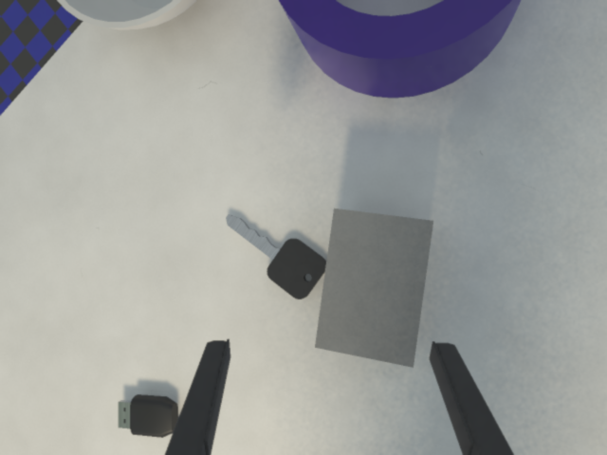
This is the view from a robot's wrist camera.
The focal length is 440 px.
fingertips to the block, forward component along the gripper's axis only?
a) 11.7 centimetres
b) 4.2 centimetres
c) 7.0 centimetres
b
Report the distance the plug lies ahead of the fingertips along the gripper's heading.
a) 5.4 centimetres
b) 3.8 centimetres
a
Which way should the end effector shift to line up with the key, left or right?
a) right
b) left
b
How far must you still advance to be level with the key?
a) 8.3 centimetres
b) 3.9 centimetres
a
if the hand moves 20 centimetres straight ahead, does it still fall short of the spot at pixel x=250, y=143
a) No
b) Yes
a
